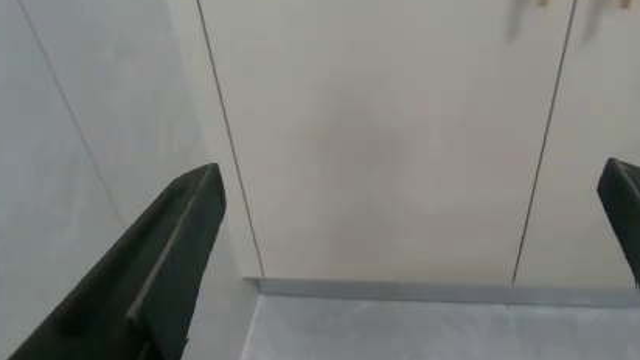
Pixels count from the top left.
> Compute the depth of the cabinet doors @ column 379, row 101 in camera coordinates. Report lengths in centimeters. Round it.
Around 60 cm.
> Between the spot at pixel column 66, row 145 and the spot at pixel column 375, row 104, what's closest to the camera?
The spot at pixel column 66, row 145 is closest.
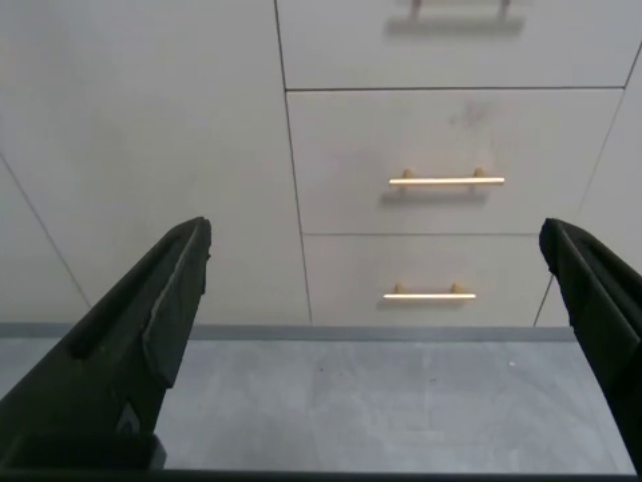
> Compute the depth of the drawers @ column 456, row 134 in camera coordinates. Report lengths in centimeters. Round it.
Around 57 cm.
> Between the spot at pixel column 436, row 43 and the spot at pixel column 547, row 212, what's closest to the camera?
The spot at pixel column 436, row 43 is closest.
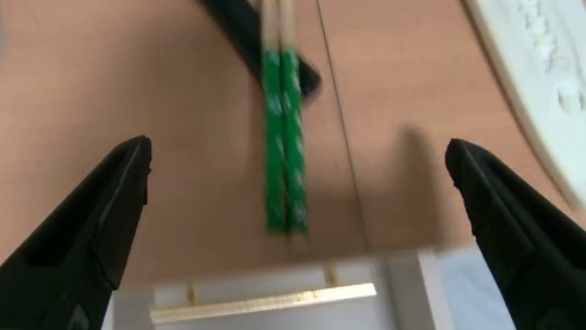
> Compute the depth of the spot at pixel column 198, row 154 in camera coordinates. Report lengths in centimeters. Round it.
Around 17 cm.
